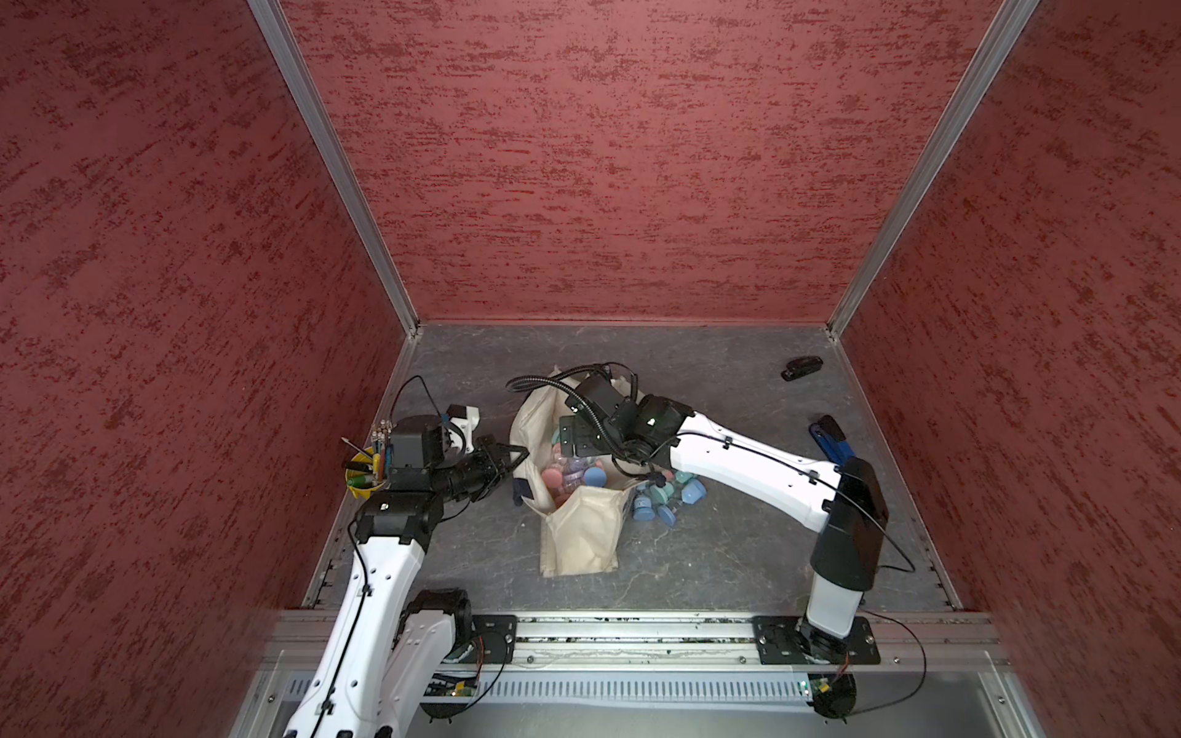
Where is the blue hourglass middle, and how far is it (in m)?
(694, 491), 0.901 m
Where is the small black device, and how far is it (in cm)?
(797, 368), 110.0 cm
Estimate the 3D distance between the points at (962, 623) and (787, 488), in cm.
63.1
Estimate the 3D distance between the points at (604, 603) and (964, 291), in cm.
88.1
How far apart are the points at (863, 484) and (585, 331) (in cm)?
85.1
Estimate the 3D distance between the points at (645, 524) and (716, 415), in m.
0.316
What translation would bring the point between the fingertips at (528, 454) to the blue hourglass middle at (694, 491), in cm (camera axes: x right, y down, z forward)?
31.0, 10.5, 15.1
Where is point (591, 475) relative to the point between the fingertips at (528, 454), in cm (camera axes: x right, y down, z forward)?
10.4, 5.8, 9.3
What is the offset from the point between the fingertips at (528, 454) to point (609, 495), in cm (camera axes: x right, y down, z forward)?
13.7, 5.1, -6.2
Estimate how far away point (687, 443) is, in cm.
51.9
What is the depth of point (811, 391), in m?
1.098
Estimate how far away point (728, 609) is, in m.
0.793
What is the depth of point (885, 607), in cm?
79.4
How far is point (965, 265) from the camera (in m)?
0.825
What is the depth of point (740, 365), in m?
1.146
